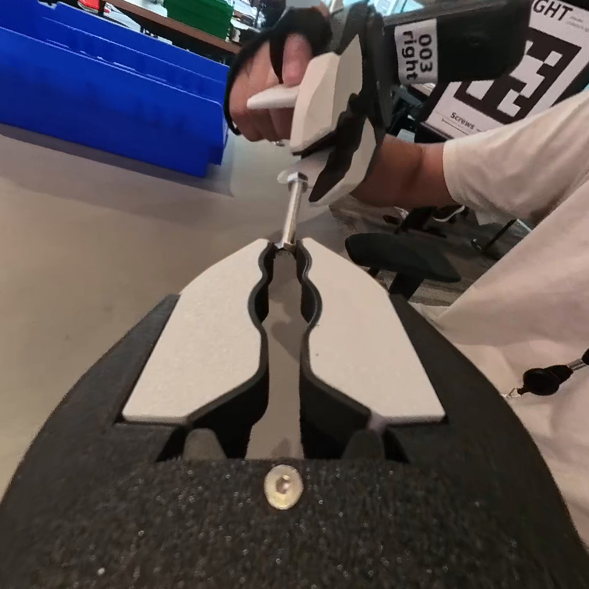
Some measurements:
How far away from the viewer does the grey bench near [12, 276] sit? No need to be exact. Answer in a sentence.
It's roughly 23 cm from the lens.

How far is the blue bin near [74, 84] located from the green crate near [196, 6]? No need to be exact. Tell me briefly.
Best guess: 140 cm.

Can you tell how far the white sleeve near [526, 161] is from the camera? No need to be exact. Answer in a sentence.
The camera is 37 cm from the white sleeve near [526, 161].

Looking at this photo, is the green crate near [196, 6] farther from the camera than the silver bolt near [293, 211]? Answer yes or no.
yes

